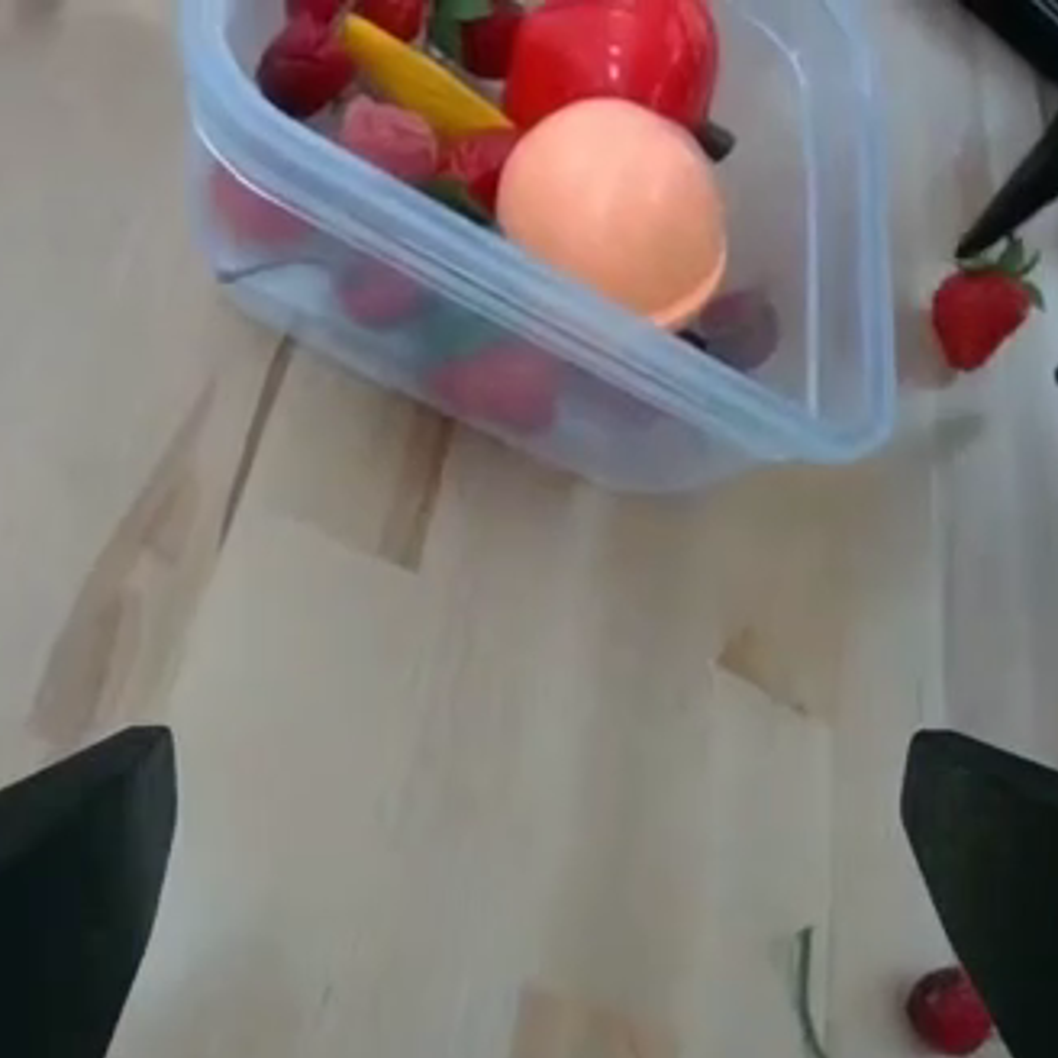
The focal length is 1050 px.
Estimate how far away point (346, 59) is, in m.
0.263
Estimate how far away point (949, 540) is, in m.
0.350
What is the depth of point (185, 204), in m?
0.242
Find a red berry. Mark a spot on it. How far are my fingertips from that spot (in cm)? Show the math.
Where the fingertips would meet: pixel (547, 773), depth ≈ 11.0 cm
Red berry: pixel (946, 1011), depth ≈ 25.8 cm
Forward = object depth − fingertip depth = 25.8 − 11.0 = 14.8 cm
Right of the fingertips ≈ 11.3 cm
Down from the fingertips ≈ 8.6 cm
Total distance = √(forward² + right² + down²) = √(14.8² + 11.3² + 8.6²) = 20.5 cm
